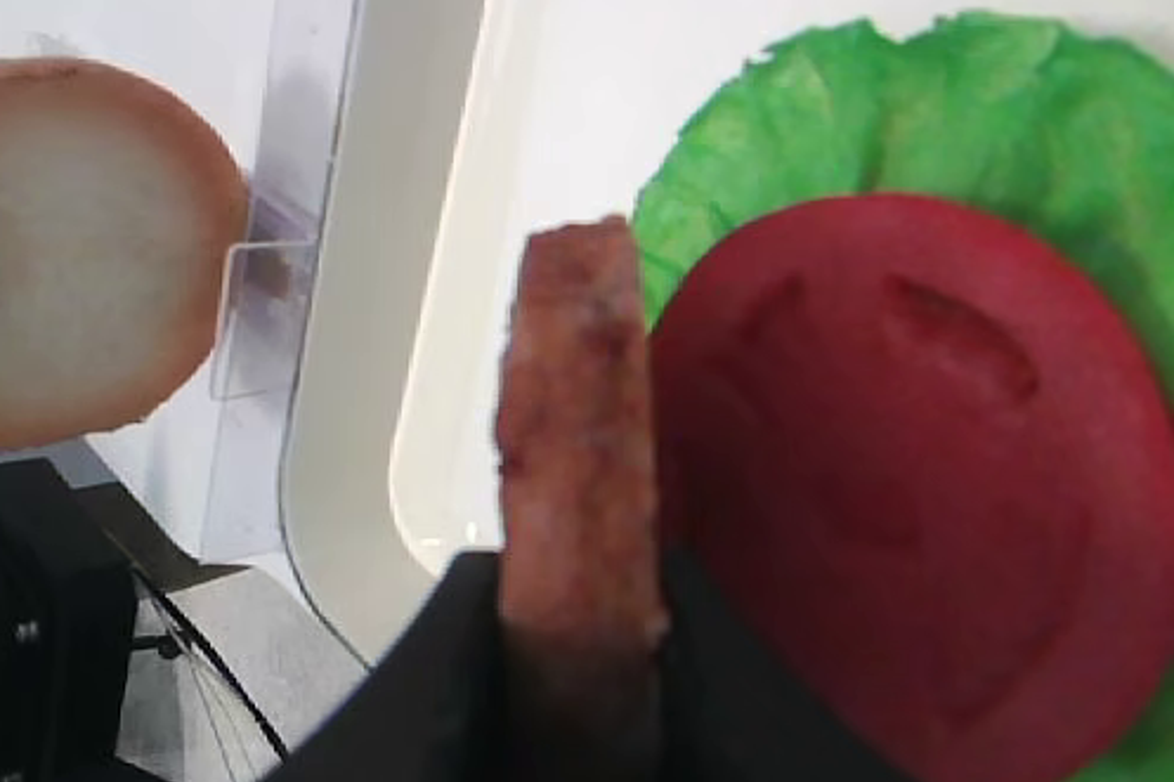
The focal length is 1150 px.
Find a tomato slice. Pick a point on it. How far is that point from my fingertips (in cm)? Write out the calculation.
Where the fingertips would meet: at (571, 626), depth ≈ 12.2 cm
Tomato slice: at (924, 473), depth ≈ 14.4 cm
Ahead = object depth - fingertip depth = 14.4 - 12.2 = 2.2 cm
Right of the fingertips ≈ 4.4 cm
Down from the fingertips ≈ -1.5 cm
Straight-line distance = √(ahead² + right² + down²) = √(2.2² + 4.4² + (-1.5)²) = 5.1 cm
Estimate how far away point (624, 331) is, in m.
0.10
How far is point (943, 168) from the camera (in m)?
0.15
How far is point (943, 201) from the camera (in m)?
0.14
